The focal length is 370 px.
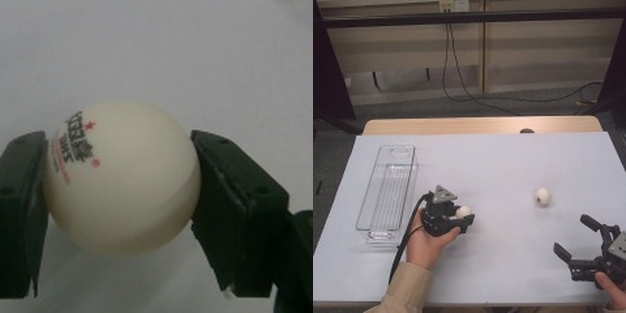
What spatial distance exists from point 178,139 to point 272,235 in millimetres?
27

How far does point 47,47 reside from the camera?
6.52 inches

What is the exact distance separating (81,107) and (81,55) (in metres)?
0.03

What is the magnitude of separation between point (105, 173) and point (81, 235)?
17 mm

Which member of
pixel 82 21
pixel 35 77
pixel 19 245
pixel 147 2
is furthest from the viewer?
pixel 147 2

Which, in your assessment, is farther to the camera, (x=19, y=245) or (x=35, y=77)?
(x=35, y=77)

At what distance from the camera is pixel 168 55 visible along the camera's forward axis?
186mm

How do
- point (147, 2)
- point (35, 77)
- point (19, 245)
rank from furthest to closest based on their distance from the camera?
point (147, 2) → point (35, 77) → point (19, 245)

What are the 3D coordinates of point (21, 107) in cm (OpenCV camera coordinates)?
(-5.6, -2.1, 14.6)

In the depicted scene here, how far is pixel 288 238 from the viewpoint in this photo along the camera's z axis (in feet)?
0.24

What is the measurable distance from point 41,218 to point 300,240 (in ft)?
0.17

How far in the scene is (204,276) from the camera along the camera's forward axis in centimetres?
13.7

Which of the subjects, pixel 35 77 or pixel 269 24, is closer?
pixel 35 77

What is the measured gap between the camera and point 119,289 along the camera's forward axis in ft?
0.41

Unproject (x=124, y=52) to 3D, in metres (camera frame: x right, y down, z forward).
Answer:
(-0.016, -0.051, 0.178)

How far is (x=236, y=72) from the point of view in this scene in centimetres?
19.4

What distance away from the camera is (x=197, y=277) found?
0.14 m

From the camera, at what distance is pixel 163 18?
0.20m

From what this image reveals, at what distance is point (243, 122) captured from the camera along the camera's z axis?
0.18 m

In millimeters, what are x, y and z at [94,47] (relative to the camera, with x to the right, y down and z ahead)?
(-30, -53, 175)

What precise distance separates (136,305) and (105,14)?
13.9 centimetres

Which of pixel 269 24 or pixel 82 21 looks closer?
pixel 82 21
